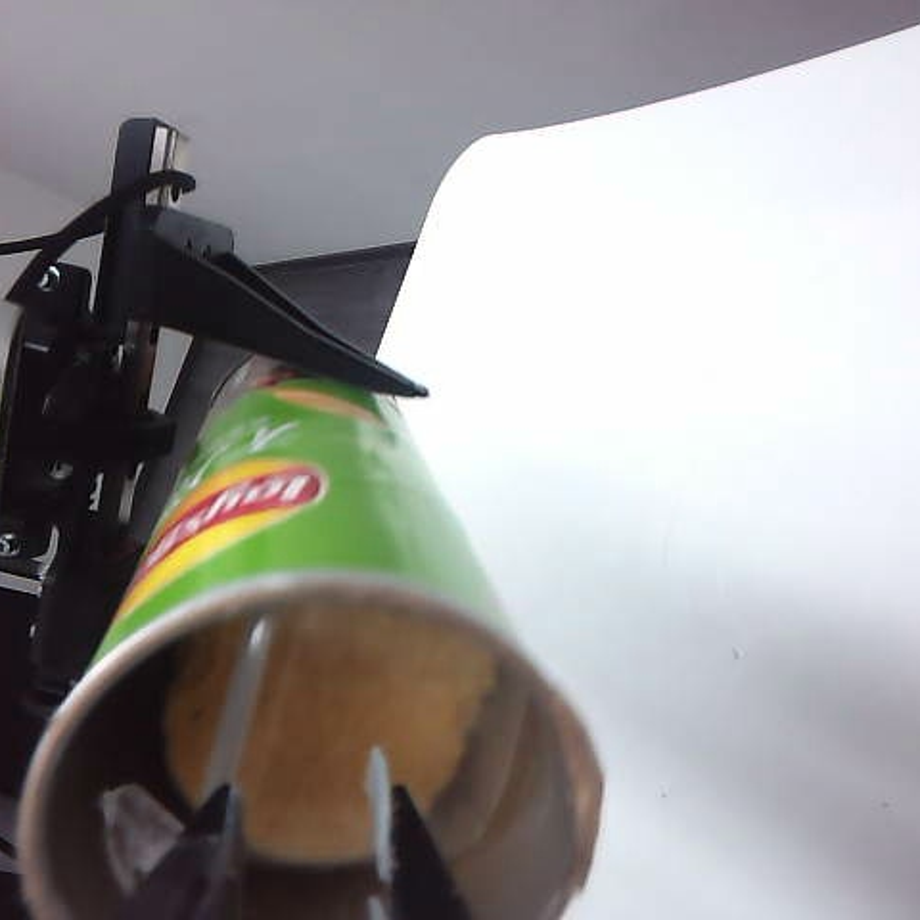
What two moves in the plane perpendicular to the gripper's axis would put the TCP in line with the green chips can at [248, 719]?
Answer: left by 13 mm, then down by 22 mm
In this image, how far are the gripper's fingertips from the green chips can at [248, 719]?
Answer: 40 mm
